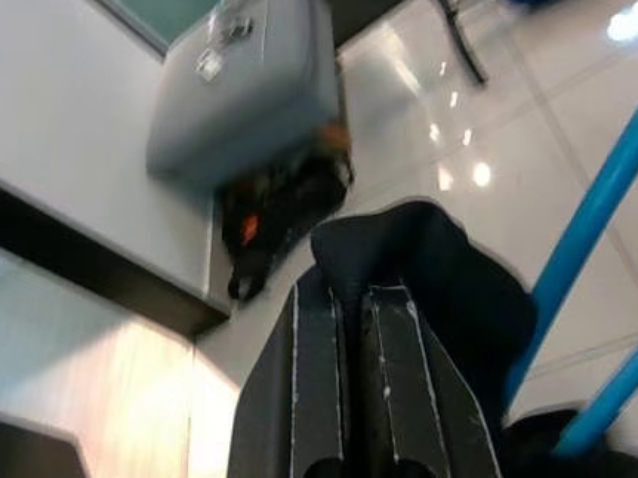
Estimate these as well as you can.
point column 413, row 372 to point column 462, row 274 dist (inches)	1.5
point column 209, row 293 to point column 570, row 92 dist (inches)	32.8
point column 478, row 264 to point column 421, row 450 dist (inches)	2.1
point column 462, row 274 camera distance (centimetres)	11.1
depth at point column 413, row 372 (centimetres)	7.7
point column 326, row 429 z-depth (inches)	2.8
